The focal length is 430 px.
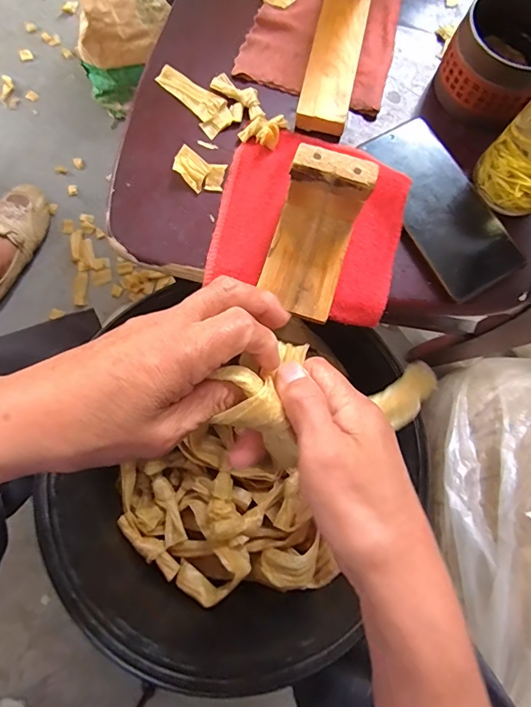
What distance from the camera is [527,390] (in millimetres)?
602

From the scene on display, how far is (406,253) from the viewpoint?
365 millimetres

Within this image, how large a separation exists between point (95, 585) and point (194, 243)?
0.352 m

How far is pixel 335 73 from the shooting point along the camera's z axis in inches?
14.04

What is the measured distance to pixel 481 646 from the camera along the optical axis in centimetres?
52.5

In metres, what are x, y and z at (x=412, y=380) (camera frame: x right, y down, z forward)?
(0.128, 0.019, 0.382)

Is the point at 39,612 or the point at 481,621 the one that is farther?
the point at 39,612

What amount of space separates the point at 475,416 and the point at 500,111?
1.369 ft

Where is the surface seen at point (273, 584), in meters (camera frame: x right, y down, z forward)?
(0.009, 0.214, 0.466)

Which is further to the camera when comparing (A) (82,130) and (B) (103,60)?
(A) (82,130)

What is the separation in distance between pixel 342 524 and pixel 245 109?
34.3cm

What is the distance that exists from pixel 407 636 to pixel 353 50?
17.11 inches

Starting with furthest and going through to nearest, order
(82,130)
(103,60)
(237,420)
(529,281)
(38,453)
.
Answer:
(82,130) > (103,60) > (529,281) > (237,420) > (38,453)

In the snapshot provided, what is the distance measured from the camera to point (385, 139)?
1.198ft

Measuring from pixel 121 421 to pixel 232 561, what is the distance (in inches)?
12.53

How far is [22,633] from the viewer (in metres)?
0.730

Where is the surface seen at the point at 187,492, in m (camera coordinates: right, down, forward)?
(-0.087, 0.147, 0.529)

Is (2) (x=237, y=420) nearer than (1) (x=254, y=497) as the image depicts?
Yes

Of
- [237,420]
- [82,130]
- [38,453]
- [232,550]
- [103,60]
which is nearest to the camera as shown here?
[38,453]

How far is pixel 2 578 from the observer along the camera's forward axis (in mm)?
735

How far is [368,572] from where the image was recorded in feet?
0.713

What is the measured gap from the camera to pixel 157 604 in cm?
49.5

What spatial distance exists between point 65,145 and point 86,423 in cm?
82.0
